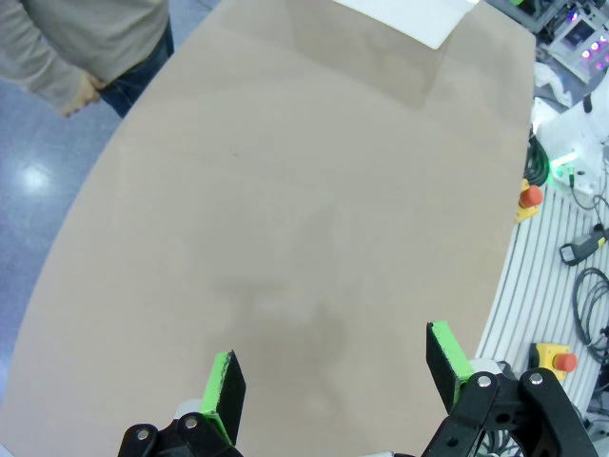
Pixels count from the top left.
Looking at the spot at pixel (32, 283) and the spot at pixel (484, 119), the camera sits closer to the spot at pixel (484, 119).
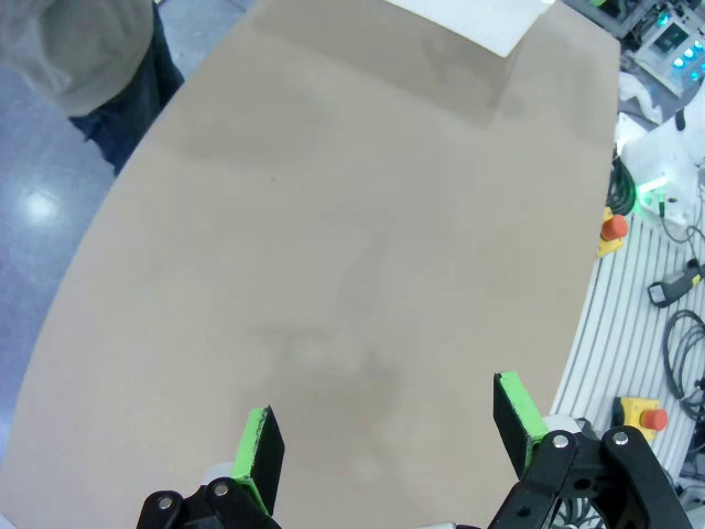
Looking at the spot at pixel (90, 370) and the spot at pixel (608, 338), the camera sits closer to the spot at pixel (90, 370).
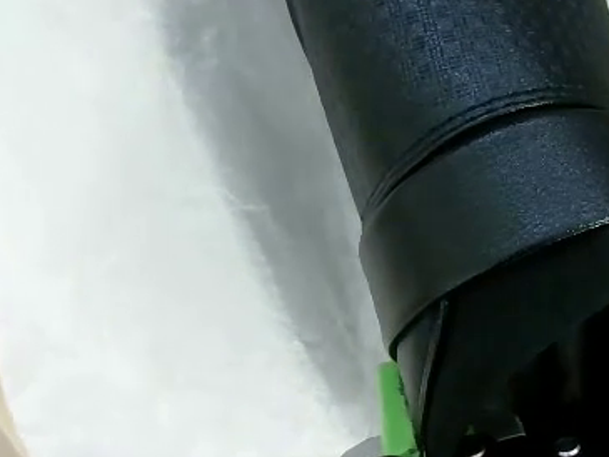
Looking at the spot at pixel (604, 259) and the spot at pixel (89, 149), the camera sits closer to the spot at pixel (604, 259).
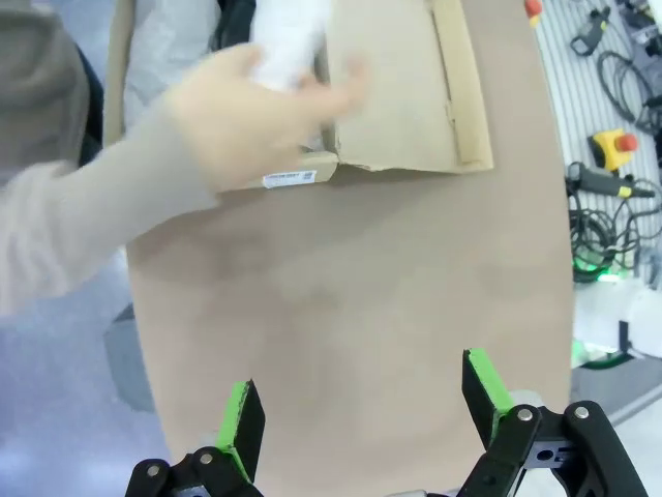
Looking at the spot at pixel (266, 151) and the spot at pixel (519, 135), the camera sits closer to the spot at pixel (266, 151).
